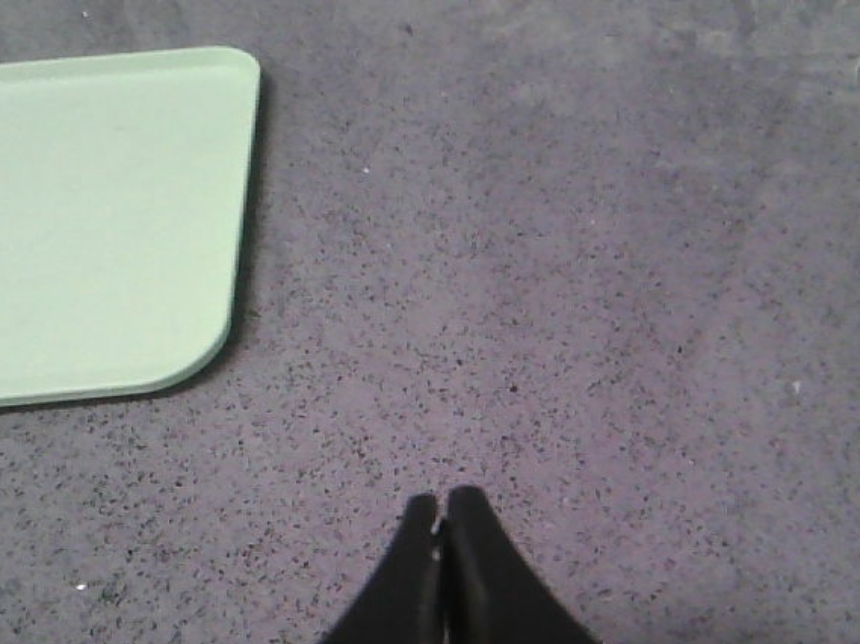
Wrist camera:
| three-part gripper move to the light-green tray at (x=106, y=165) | left: 190 millimeters, up: 19 millimeters and forward: 324 millimeters |
